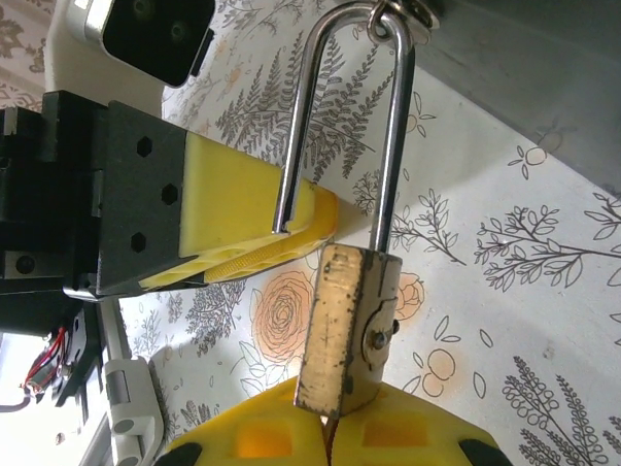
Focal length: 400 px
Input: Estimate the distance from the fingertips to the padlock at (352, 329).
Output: 35 mm
